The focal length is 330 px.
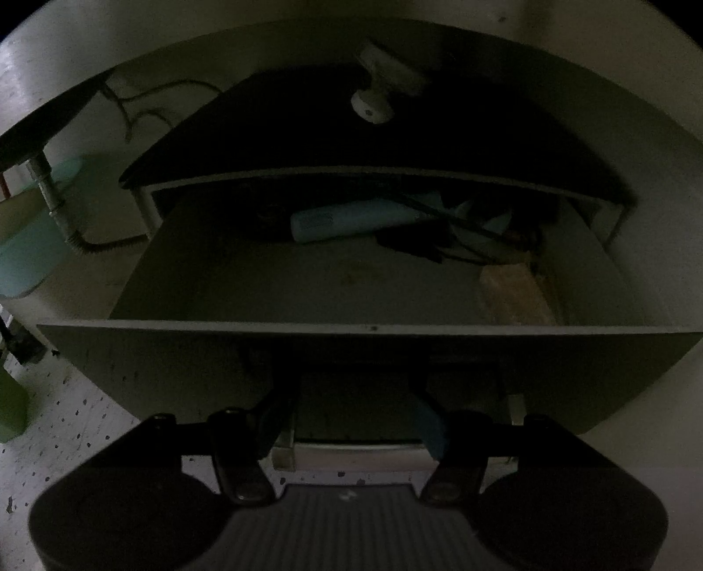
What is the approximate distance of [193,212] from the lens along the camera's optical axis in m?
0.254

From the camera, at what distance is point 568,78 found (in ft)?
0.820

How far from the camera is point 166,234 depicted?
0.712 ft

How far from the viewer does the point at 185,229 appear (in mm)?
243

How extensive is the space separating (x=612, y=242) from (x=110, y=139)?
839 mm

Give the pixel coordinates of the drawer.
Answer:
[352, 327]

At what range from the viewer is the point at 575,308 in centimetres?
25.8

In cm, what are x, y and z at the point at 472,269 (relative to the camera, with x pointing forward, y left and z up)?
(29.7, -11.5, 4.4)

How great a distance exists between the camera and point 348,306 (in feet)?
0.806

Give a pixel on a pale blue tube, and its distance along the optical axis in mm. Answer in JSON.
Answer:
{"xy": [352, 220], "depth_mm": 295}

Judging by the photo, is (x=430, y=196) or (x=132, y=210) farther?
(x=132, y=210)

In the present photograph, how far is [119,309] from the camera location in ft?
0.516

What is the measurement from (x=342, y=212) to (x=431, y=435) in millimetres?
242

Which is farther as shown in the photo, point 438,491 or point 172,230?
point 172,230

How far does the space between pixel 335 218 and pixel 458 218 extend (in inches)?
4.61

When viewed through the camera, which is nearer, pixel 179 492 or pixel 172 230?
pixel 179 492

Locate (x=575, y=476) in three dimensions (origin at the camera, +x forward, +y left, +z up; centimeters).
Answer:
(5.2, -4.8, -3.5)

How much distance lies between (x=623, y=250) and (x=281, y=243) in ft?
1.094

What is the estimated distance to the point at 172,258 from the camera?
0.731 ft
